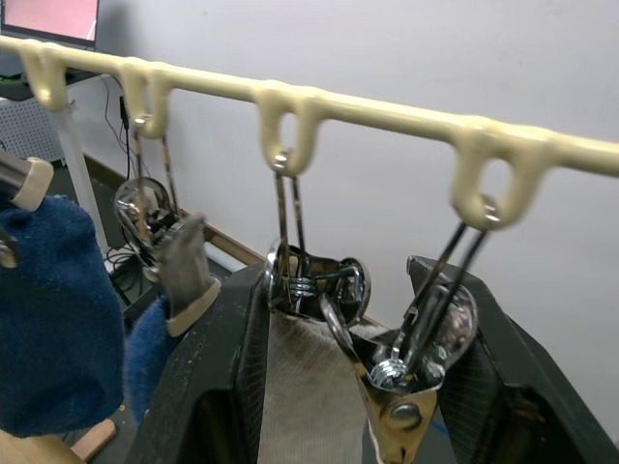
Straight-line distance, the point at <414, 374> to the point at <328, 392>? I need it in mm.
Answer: 45 mm
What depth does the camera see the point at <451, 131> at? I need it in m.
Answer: 0.066 m
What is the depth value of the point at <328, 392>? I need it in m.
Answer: 0.108 m
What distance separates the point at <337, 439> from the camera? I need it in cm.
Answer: 12.0 cm
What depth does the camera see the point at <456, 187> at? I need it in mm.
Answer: 67 mm
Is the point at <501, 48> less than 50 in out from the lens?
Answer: yes
